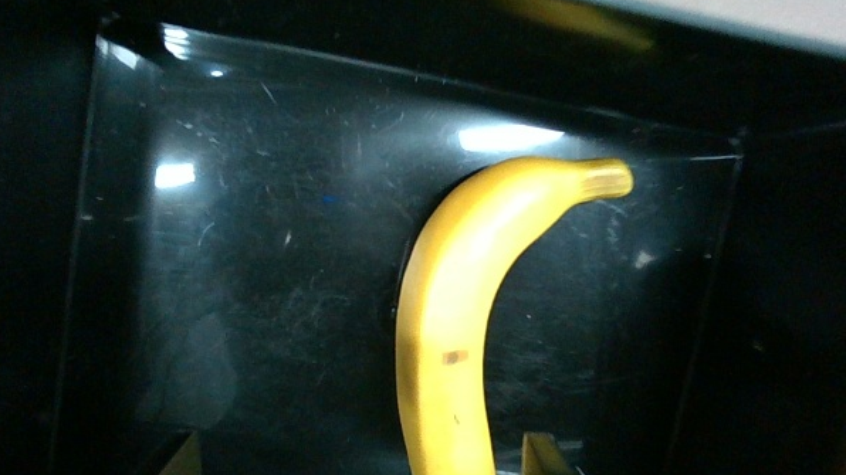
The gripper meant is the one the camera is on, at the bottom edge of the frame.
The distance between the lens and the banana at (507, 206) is 220 millimetres.
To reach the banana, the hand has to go right.
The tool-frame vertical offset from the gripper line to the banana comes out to 77 millimetres up.
